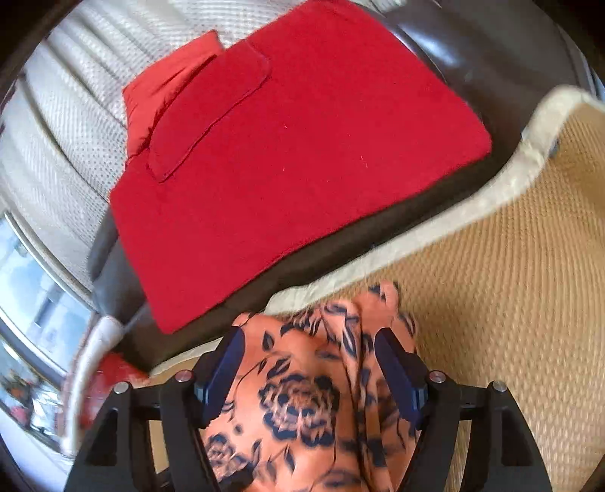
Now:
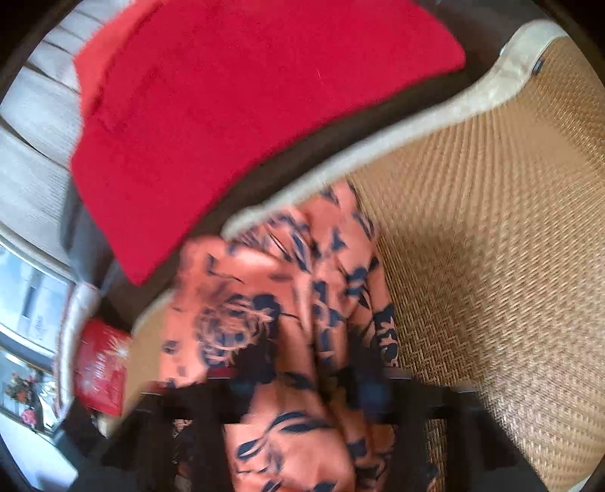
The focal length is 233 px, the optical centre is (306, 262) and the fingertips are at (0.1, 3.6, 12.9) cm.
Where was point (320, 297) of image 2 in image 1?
[363, 381]
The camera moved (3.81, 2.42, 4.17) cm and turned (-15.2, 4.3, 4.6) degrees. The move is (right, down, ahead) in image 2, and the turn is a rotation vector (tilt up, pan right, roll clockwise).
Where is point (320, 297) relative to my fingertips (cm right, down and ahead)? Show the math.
In image 1: (363, 381)
Lens distortion: too large to triangulate
Depth ≈ 12.4 cm
Right of the camera = (x − centre x) × depth / focal length = (320 − 306) × 12.4 / 233 = 0.7 cm
Down from the camera = (y − centre y) × depth / focal length = (297 − 262) × 12.4 / 233 = 1.9 cm
Offset = (right, down, depth) − fingertips = (0.7, 1.9, 12.4) − (0.1, 3.6, 12.9) = (0.6, -1.7, -0.5) cm
Between the fingers? no
